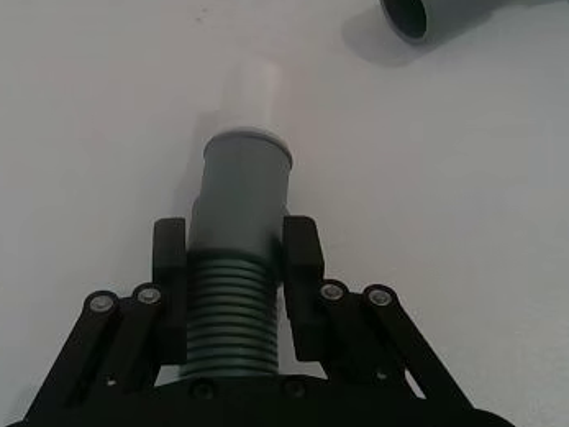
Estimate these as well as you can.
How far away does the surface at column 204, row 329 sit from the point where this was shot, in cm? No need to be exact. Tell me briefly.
15 centimetres.
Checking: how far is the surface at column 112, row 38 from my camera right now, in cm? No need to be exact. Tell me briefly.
Roughly 19 centimetres.
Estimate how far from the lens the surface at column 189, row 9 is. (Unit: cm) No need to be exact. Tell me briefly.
Approximately 20 centimetres.
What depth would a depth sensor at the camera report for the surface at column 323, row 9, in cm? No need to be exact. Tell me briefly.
22 centimetres or so.
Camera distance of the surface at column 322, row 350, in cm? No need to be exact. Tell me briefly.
It's 14 centimetres away.
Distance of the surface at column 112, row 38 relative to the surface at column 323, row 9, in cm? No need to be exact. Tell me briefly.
~7 centimetres
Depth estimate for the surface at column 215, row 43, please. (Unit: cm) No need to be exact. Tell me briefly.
About 20 centimetres from the camera.
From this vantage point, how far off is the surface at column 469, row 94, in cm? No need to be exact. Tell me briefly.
Roughly 20 centimetres from the viewpoint.
